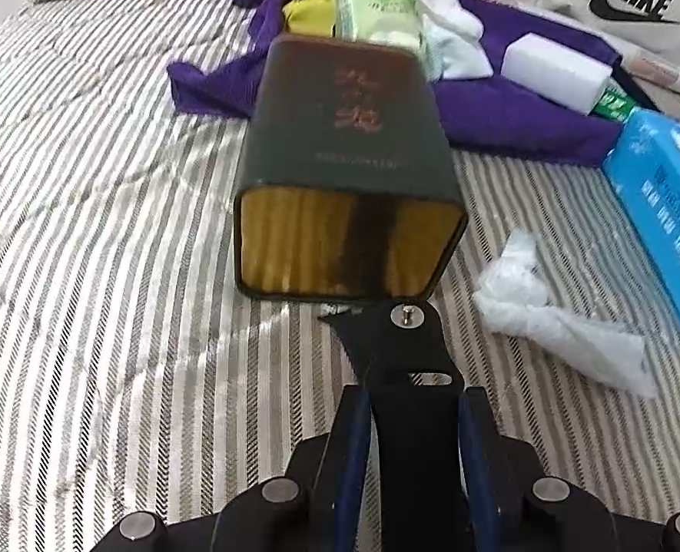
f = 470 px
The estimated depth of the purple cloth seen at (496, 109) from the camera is 258 mm.
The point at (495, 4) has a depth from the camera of 388 mm.
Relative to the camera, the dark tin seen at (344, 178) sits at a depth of 150 mm.
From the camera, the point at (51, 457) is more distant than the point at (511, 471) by 62 mm.
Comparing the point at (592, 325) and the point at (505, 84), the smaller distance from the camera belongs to the point at (592, 325).
